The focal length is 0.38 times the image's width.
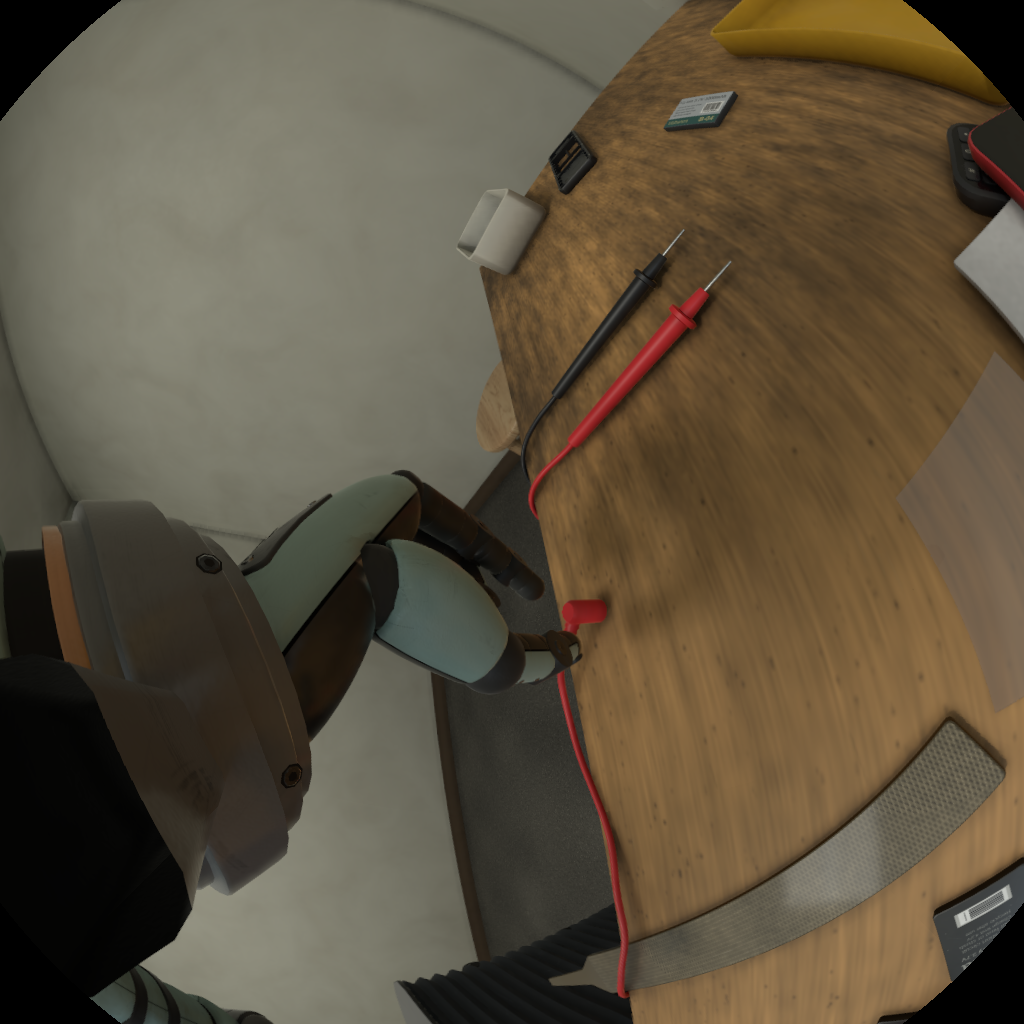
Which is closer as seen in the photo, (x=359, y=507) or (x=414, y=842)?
(x=359, y=507)

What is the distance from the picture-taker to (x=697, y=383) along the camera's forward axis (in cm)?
13.9

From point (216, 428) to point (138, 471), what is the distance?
67.8 centimetres

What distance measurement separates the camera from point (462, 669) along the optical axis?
84mm

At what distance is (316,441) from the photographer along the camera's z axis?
1486 mm

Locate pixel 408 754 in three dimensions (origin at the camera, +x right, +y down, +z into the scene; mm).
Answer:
(-568, 1330, 1792)

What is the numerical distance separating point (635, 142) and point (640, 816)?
40.5 centimetres

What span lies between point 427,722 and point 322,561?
2279mm

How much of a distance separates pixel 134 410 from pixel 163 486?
1.799 feet

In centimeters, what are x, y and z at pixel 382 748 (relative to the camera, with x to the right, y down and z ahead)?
(-69.7, 127.3, 174.2)

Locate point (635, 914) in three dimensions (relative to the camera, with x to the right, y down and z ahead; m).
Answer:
(0.054, 0.177, 0.098)

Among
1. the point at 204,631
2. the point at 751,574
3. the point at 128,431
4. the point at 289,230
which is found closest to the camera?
the point at 204,631

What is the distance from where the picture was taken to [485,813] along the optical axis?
151.8 centimetres

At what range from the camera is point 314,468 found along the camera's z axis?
1618 mm

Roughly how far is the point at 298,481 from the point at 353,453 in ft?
1.17

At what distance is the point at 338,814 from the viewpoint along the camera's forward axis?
1408 millimetres

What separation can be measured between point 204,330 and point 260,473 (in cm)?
78.6

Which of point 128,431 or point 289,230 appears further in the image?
point 128,431

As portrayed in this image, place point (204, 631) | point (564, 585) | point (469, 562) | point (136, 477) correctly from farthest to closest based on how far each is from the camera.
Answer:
point (136, 477) → point (564, 585) → point (469, 562) → point (204, 631)

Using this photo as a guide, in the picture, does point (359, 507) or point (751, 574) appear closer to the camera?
point (359, 507)

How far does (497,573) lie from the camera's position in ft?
0.51

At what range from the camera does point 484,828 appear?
4.914ft

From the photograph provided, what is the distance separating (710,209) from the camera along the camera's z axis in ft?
0.43
